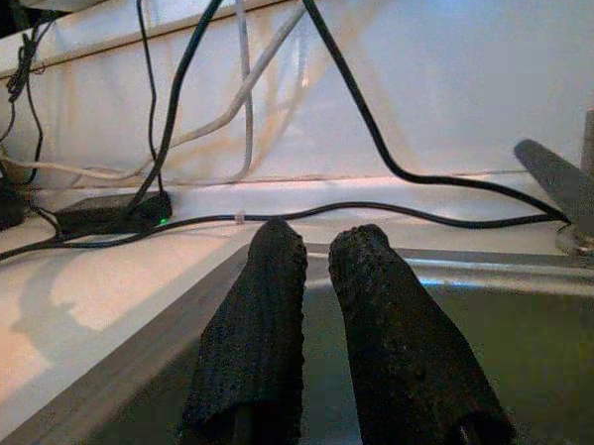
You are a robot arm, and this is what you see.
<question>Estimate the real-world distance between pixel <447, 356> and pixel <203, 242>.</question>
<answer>0.347 m</answer>
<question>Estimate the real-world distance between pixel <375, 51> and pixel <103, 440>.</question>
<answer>0.320 m</answer>
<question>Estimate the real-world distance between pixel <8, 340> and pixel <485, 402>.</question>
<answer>0.330 m</answer>
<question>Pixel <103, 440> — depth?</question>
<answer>0.198 m</answer>
